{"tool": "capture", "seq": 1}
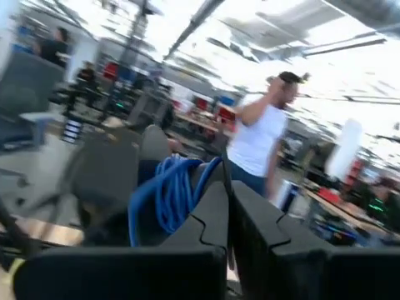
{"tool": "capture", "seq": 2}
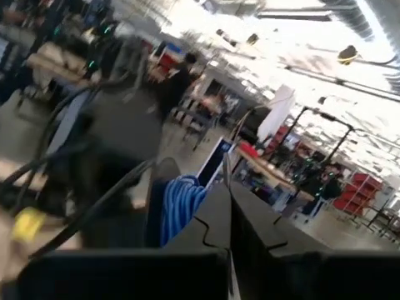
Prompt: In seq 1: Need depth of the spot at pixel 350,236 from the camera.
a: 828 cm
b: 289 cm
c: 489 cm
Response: b

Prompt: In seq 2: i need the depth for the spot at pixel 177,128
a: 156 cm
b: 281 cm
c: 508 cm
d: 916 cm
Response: c

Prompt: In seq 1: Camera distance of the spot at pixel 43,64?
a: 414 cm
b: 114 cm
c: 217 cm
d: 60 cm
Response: c

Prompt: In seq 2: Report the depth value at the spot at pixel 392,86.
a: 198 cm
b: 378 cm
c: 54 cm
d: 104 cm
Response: b

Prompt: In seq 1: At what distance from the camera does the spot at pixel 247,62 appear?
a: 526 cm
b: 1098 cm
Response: a

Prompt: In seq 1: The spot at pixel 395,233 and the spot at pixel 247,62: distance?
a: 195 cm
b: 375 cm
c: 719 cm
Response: b

